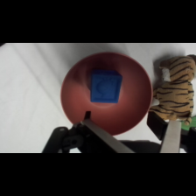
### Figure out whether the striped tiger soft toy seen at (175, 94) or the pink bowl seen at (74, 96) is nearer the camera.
The striped tiger soft toy.

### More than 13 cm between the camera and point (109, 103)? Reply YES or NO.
YES.

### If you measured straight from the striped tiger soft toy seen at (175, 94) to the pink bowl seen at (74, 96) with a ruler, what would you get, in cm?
19.9 cm.

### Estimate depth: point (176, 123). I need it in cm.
10.2 cm.

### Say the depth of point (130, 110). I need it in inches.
9.7 in.

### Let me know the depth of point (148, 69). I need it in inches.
9.4 in.

